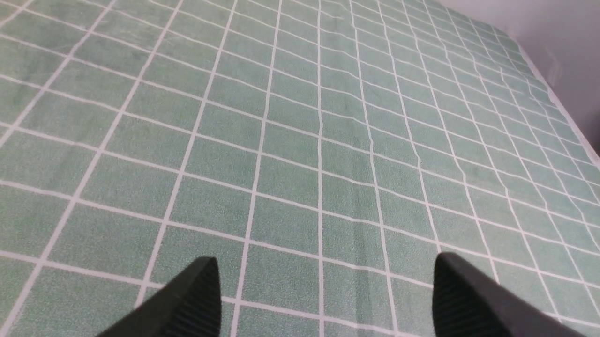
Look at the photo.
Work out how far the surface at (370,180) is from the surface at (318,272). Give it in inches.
4.1 in
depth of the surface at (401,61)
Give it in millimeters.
513 mm
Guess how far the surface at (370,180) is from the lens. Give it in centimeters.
33.7 cm
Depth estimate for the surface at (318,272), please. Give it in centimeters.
26.0 cm
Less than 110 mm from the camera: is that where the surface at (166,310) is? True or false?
true
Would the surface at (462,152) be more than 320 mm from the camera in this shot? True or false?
true
